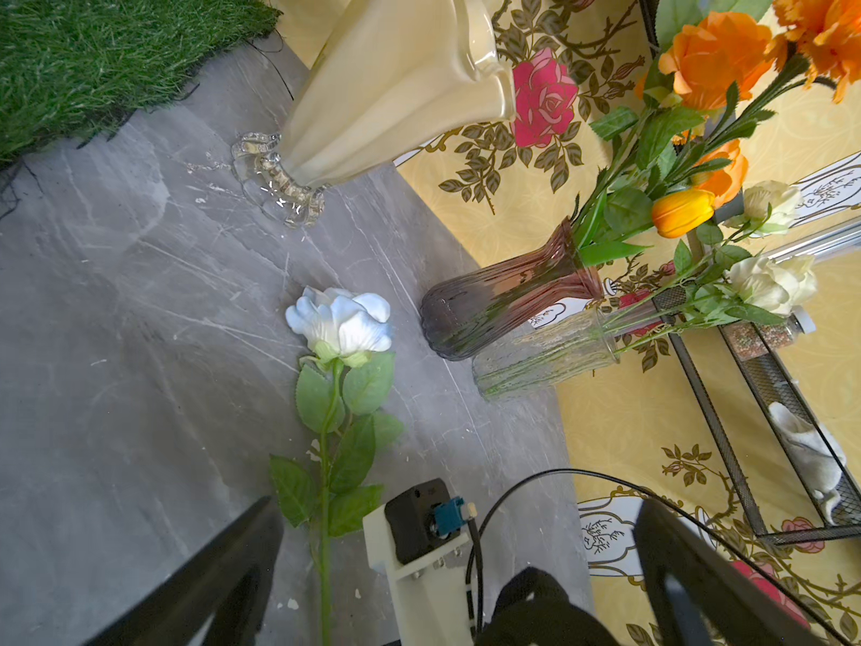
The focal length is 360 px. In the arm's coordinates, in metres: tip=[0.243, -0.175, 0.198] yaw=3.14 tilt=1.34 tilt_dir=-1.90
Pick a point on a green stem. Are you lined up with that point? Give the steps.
Green stem: at (336, 366)
Going straight down, the gripper lands at: (143, 576)
Offset right in the picture ≈ 0.070 m
Offset up in the picture ≈ 0.146 m
Picture right, in the arm's axes = (cos(yaw), sin(yaw)) = (cos(3.14), sin(3.14)) = (-1.000, 0.002)
Picture up, in the arm's axes = (-sin(yaw), cos(yaw)) = (-0.002, -1.000)
Move = offset right × picture right + offset up × picture up = 0.070 × (-1.000, 0.002) + 0.146 × (-0.002, -1.000) = (-0.070, -0.146) m
Goal = tip + move = (0.243, -0.175) + (-0.070, -0.146) = (0.173, -0.321) m
Length of the move = √((-0.070)² + (-0.146)²) = 0.162 m
Lined up (within 0.02 m)? 0.162 ≥ 0.02, so no
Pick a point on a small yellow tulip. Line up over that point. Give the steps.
Small yellow tulip: at (684, 209)
Going straight down, the gripper lands at: (143, 576)
Offset right in the picture ≈ 0.168 m
Offset up in the picture ≈ 0.229 m
Picture right, in the arm's axes = (cos(yaw), sin(yaw)) = (cos(3.14), sin(3.14)) = (-1.000, 0.002)
Picture up, in the arm's axes = (-sin(yaw), cos(yaw)) = (-0.002, -1.000)
Move = offset right × picture right + offset up × picture up = 0.168 × (-1.000, 0.002) + 0.229 × (-0.002, -1.000) = (-0.168, -0.229) m
Goal = tip + move = (0.243, -0.175) + (-0.168, -0.229) = (0.075, -0.404) m
Length of the move = √((-0.168)² + (-0.229)²) = 0.284 m
Lined up to begin with (within 0.02 m)? 0.284 ≥ 0.02, so no
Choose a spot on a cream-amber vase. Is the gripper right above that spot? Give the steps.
Cream-amber vase: at (408, 77)
Going straight down, the gripper lands at: (143, 576)
Offset right in the picture ≈ -0.032 m (measured in the arm's xy plane; from this camera angle, the point appears right of the landing spot)
Offset up in the picture ≈ 0.243 m
Picture right, in the arm's axes = (cos(yaw), sin(yaw)) = (cos(3.14), sin(3.14)) = (-1.000, 0.002)
Picture up, in the arm's axes = (-sin(yaw), cos(yaw)) = (-0.002, -1.000)
Move = offset right × picture right + offset up × picture up = -0.032 × (-1.000, 0.002) + 0.243 × (-0.002, -1.000) = (0.032, -0.243) m
Goal = tip + move = (0.243, -0.175) + (0.032, -0.243) = (0.275, -0.418) m
Length of the move = √(0.032² + (-0.243)²) = 0.245 m
Lined up (within 0.02 m)? 0.245 ≥ 0.02, so no
